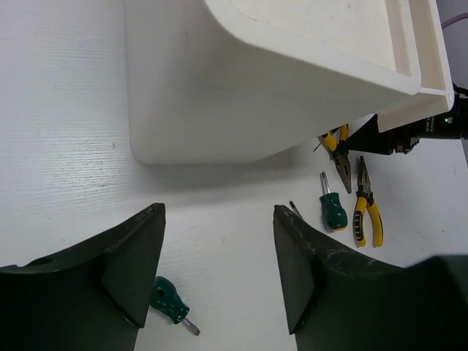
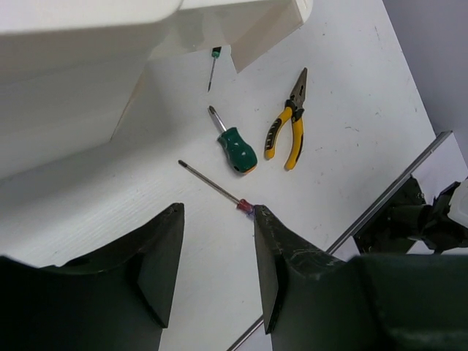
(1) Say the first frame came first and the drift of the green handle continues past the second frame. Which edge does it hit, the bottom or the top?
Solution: the top
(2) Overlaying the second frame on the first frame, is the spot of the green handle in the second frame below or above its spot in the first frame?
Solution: above
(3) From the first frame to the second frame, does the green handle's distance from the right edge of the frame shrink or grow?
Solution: grow
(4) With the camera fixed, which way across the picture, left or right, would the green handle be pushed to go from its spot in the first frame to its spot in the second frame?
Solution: left
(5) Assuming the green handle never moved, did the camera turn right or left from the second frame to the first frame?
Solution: left
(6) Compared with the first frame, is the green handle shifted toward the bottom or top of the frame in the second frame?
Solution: top
